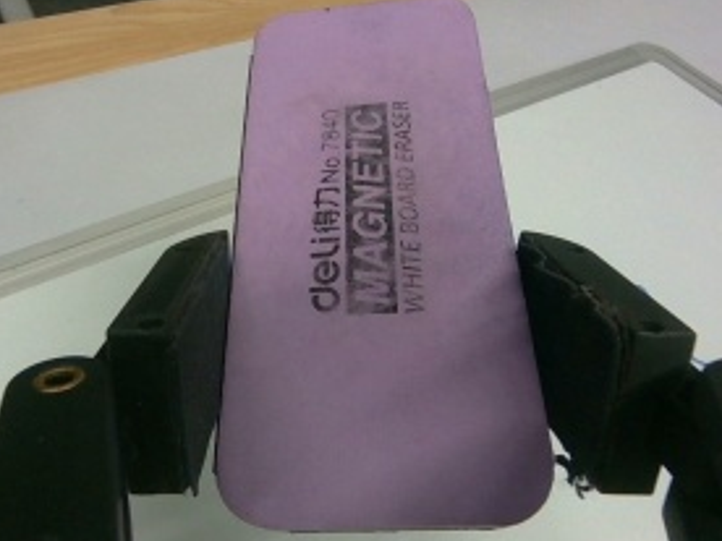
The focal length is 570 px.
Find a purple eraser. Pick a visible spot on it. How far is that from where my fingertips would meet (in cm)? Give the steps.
Where the fingertips would meet: pixel (367, 294), depth ≈ 11.4 cm
Purple eraser: pixel (385, 435), depth ≈ 8.7 cm
Ahead = object depth − fingertip depth = 8.7 − 11.4 = -2.7 cm
Right of the fingertips ≈ 0.1 cm
Down from the fingertips ≈ 2.0 cm
Distance = √(ahead² + right² + down²) = √((-2.7)² + 0.1² + 2.0²) = 3.4 cm
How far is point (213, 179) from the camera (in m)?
0.262
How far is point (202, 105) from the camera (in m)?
0.293
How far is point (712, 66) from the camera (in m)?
0.384
